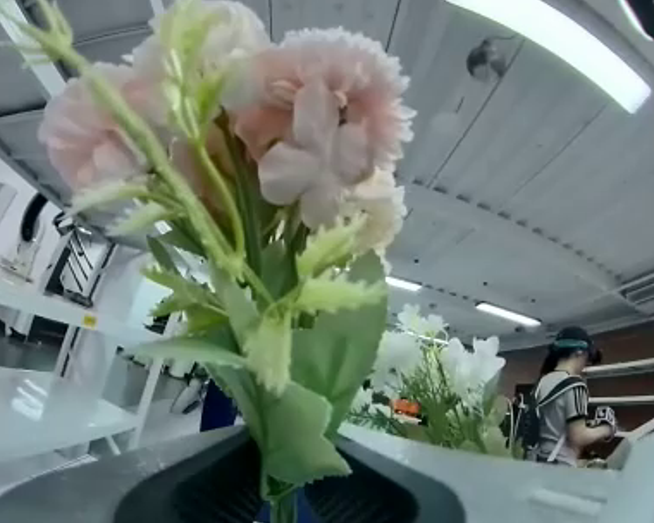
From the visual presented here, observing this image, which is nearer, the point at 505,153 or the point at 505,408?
the point at 505,408

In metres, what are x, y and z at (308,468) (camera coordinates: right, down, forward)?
(-0.004, 0.073, 0.075)

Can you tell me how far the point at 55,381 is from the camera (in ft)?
2.676

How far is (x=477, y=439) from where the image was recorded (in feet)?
0.591

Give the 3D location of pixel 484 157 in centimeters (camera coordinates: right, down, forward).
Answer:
(129.0, -86.1, 197.5)

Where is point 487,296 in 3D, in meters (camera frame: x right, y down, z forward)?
(2.657, 0.516, 4.007)

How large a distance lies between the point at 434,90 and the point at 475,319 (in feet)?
13.369

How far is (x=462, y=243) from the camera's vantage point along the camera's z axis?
3004mm

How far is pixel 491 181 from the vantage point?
85.30 inches

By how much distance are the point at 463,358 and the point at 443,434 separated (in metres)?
0.074

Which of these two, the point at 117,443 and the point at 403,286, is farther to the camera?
the point at 403,286

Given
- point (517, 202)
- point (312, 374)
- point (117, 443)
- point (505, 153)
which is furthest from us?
point (517, 202)

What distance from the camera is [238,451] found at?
73 millimetres

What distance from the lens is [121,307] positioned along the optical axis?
1.214 meters

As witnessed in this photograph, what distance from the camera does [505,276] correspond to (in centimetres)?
335.5

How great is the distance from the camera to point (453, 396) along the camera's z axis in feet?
0.724

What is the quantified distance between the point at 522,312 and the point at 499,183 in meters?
3.087

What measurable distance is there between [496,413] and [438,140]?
86.46 inches

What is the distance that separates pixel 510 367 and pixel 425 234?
3.658m

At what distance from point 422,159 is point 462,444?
92.03 inches

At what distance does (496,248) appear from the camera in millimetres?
2891

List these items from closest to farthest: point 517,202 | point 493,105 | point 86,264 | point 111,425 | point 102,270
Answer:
1. point 111,425
2. point 102,270
3. point 493,105
4. point 517,202
5. point 86,264
